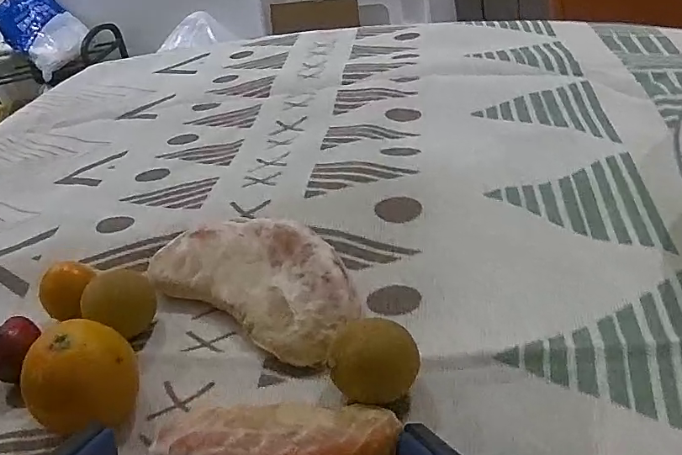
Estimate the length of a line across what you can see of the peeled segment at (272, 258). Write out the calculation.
Physical size ≈ 4.1 cm
Opposite edges: (237, 320), (294, 222)
Size in pixels = sqrt((294 - 237)^2 + (320 - 222)^2) = 113 px
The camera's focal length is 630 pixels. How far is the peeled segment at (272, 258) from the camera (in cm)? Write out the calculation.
Depth = focal length * physical size / size in pixels = 630 * 4.1 / 113 = 22.9 cm
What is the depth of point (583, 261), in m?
0.20
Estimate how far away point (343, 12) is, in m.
1.54
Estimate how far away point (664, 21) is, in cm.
52.5
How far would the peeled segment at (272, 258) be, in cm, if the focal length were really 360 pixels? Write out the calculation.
Depth = focal length * physical size / size in pixels = 360 * 4.1 / 113 = 13.1 cm
